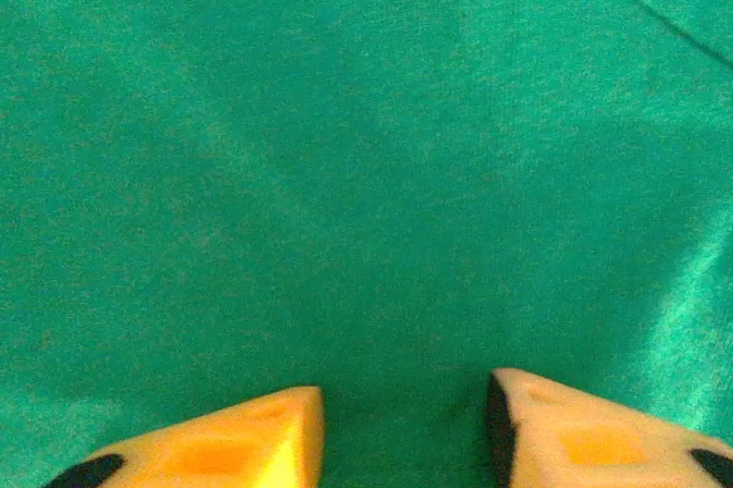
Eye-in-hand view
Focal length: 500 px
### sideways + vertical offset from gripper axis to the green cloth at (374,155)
To line the gripper up with the green cloth at (374,155) in its own frame, it should move 0.2 inches left and 1.6 inches up.

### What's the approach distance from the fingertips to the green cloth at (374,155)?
The fingertips would draw even with the green cloth at (374,155) after a forward move of 0.9 inches.

